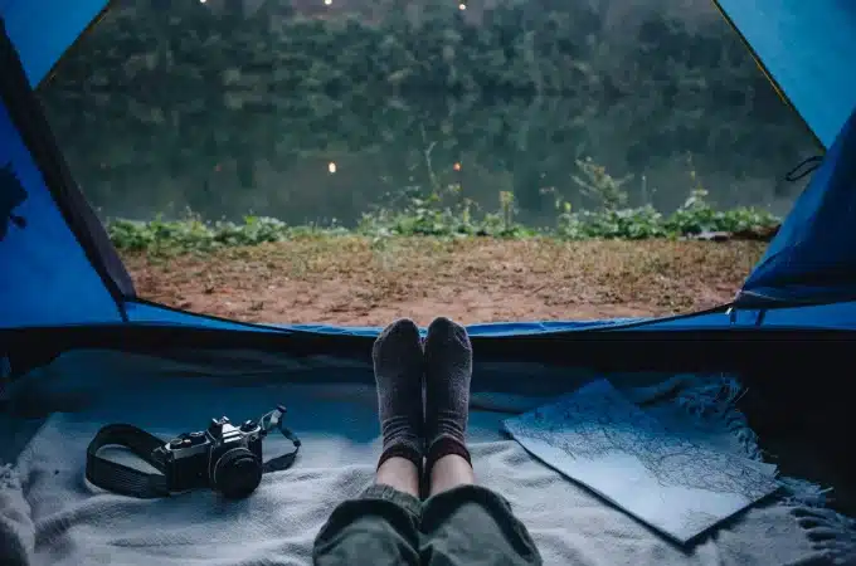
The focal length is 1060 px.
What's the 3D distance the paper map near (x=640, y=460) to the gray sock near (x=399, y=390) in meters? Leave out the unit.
0.4
